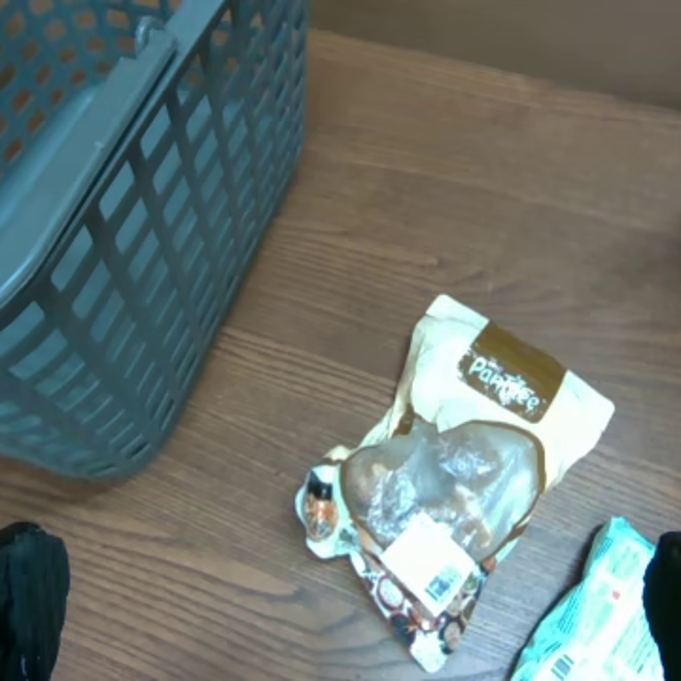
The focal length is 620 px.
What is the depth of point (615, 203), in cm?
55.1
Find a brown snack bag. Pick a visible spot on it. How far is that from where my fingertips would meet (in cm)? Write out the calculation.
Where the fingertips would meet: pixel (344, 560), depth ≈ 9.5 cm
Brown snack bag: pixel (413, 502), depth ≈ 38.9 cm
Ahead = object depth − fingertip depth = 38.9 − 9.5 = 29.4 cm
Right of the fingertips ≈ 4.0 cm
Down from the fingertips ≈ 6.7 cm
Total distance = √(ahead² + right² + down²) = √(29.4² + 4.0² + 6.7²) = 30.4 cm
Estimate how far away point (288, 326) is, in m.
0.494
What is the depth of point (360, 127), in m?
0.602
